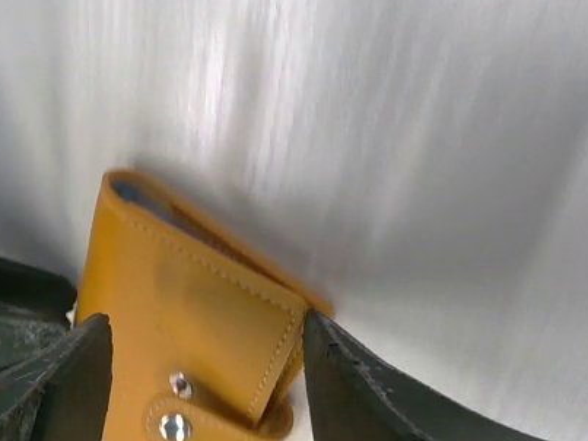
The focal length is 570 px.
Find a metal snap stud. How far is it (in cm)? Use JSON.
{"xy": [172, 425], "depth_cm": 17.4}
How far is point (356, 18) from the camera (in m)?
0.12
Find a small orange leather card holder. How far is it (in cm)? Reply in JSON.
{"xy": [204, 314], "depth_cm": 15.8}
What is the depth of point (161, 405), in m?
0.18
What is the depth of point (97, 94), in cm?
17.2
